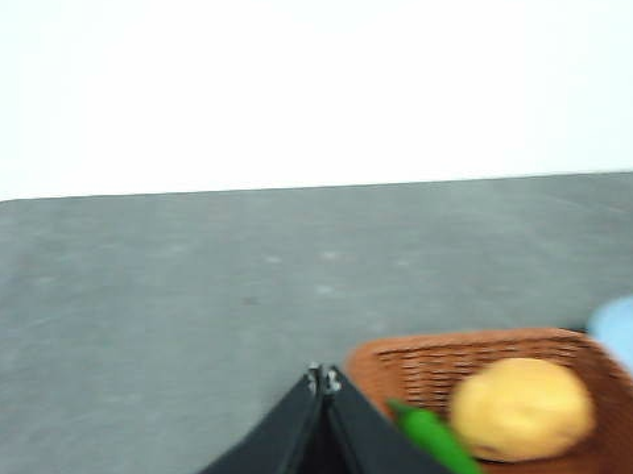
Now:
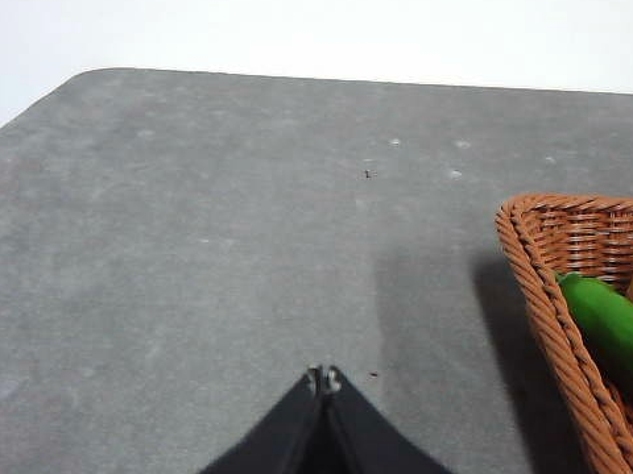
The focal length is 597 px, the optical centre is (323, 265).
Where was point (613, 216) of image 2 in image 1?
[435, 351]
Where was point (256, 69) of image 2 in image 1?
[141, 188]
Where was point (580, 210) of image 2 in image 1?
[410, 349]
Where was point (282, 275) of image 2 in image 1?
[183, 427]
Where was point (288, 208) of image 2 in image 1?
[182, 351]
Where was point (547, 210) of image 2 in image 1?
[385, 353]
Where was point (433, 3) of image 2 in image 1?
[293, 122]
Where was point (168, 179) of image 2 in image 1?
[70, 334]
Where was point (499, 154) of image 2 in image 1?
[360, 263]
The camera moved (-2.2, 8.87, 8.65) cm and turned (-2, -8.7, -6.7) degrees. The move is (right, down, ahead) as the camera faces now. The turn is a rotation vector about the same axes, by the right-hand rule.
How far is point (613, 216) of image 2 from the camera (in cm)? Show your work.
In image 1: (435, 351)
Lens distortion: small
With the camera's turn undone = (435, 351) rotated by (2, 8.7, 6.7) degrees = (521, 351)
Disparity in y = 351 - 216 = 135 px
Pixels from centre = 351 - 265 = 86 px
Depth = (focal length · move down - pixels from centre · move ahead) / disparity = (597 · 8.87 - 86 · 8.65) / 135 = (5295.39 - 743.9) / 135 = 4551.49 / 135 = 33.7 cm
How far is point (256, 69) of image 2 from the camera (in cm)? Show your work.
In image 1: (141, 188)
Lens distortion: small
With the camera's turn undone = (141, 188) rotated by (2, 8.7, 6.7) degrees = (246, 155)
Disparity in y = 155 - 69 = 86 px
Pixels from centre = 155 - 265 = -110 px
Depth = (focal length · move down - pixels from centre · move ahead) / disparity = (597 · 8.87 - (-110) · 8.65) / 86 = (5295.39 - (-951.5)) / 86 = 6246.89 / 86 = 72.6 cm
